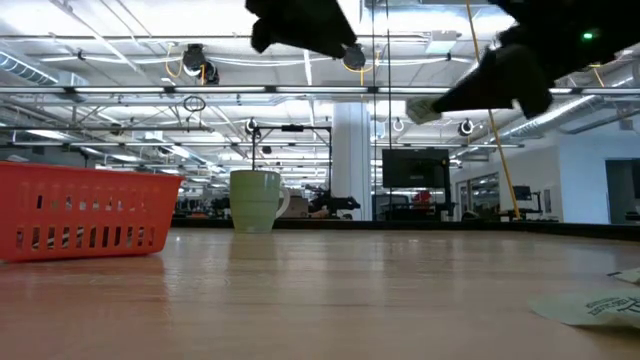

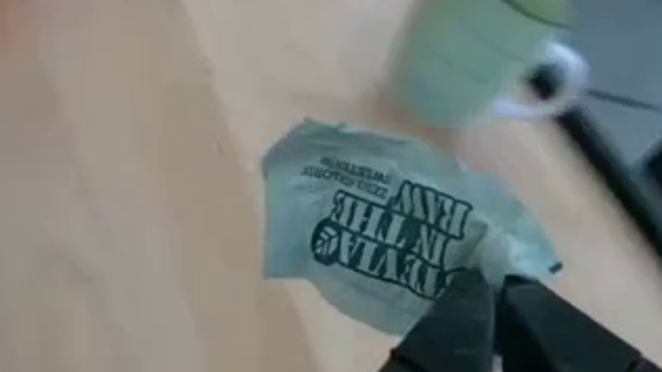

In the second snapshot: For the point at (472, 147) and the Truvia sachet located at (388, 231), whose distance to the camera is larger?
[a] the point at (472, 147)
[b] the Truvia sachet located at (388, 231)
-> a
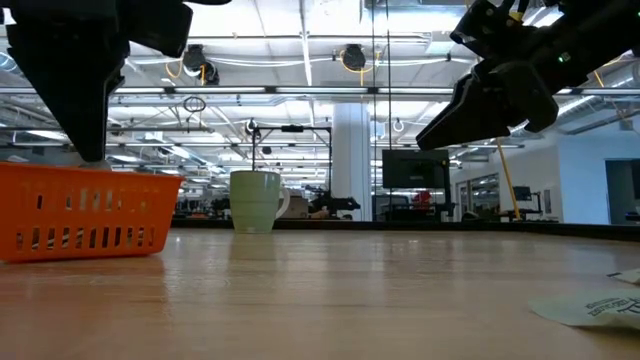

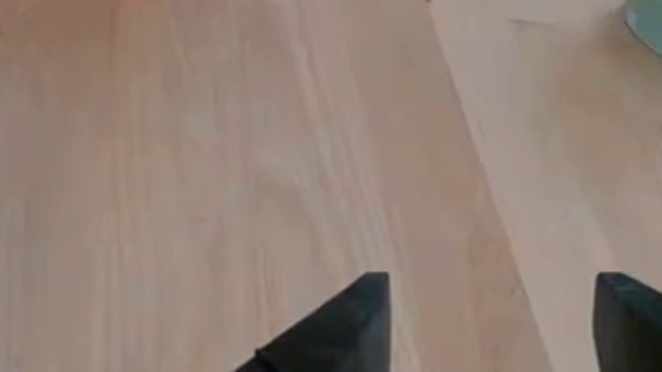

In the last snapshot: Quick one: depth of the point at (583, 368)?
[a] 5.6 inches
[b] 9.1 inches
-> b
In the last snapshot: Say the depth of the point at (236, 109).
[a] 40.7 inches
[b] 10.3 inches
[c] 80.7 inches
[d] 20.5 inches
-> b
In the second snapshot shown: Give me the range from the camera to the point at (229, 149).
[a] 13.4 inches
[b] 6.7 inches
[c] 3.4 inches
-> a
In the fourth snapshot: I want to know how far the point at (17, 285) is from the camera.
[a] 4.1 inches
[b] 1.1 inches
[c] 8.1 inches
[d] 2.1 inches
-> c
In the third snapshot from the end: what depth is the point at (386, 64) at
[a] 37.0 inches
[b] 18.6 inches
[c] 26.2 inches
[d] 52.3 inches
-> b
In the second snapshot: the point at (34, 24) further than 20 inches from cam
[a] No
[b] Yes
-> a
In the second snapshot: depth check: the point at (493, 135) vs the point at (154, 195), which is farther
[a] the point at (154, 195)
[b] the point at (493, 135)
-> b
